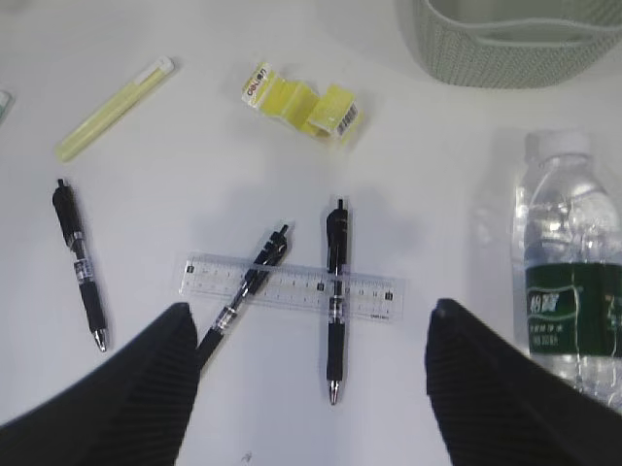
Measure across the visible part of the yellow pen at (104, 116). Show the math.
Actual size ≈ 12.7 cm
Edges: (58, 157), (170, 60)
Apparent size = √((170 − 58)² + (157 − 60)²) = 148 px
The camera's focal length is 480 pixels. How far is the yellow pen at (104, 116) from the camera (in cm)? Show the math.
Distance from the camera = focal length × actual size ÷ apparent size = 480 × 12.7 ÷ 148 = 41.2 cm
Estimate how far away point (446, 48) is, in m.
0.335
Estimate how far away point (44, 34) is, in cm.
45.2
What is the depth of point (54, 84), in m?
0.435
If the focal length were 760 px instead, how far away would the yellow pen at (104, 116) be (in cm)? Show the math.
Distance from the camera = focal length × actual size ÷ apparent size = 760 × 12.7 ÷ 148 = 65.2 cm
